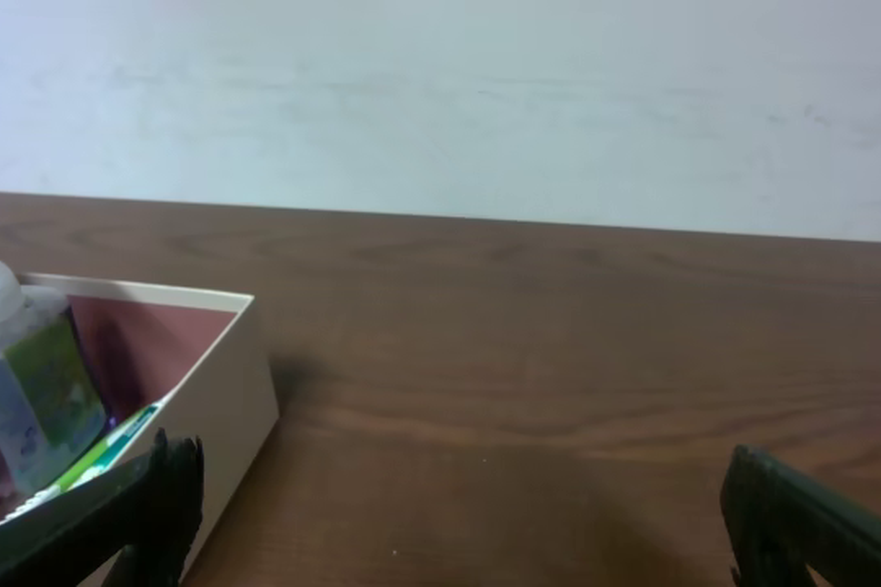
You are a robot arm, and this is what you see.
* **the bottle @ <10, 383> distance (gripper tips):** 0.252m
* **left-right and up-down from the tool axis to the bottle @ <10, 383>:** left: 0.206m and down: 0.067m
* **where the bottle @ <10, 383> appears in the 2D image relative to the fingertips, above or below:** above
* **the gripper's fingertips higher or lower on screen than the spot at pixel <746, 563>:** higher
